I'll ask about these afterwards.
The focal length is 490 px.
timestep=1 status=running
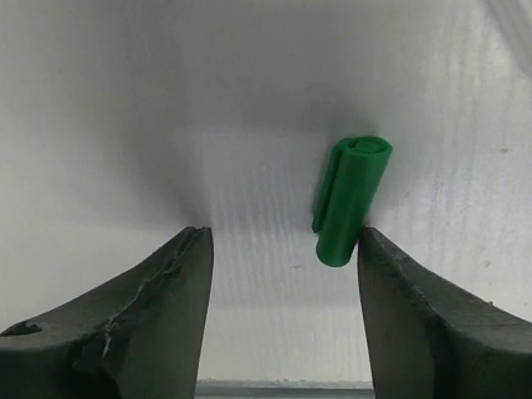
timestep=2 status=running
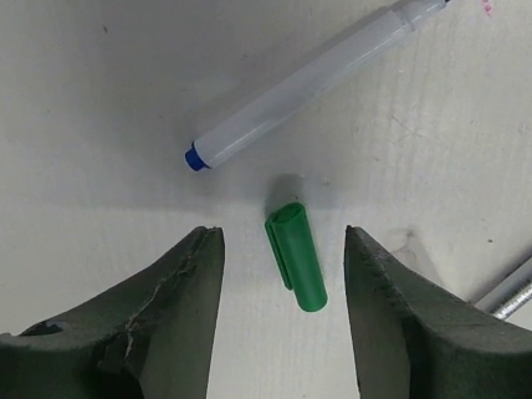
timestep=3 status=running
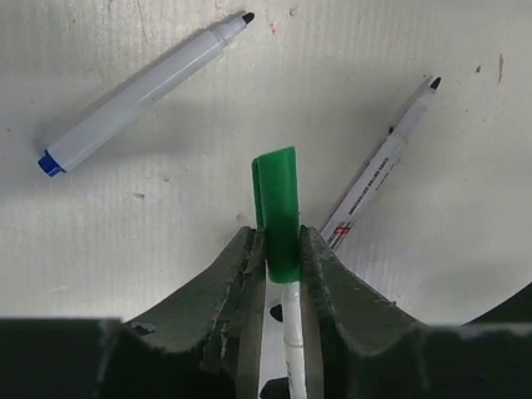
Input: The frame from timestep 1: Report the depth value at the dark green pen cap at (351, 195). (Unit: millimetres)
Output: Depth: 133 mm.
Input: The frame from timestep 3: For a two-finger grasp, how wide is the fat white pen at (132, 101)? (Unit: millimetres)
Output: Around 10 mm, I'd say.
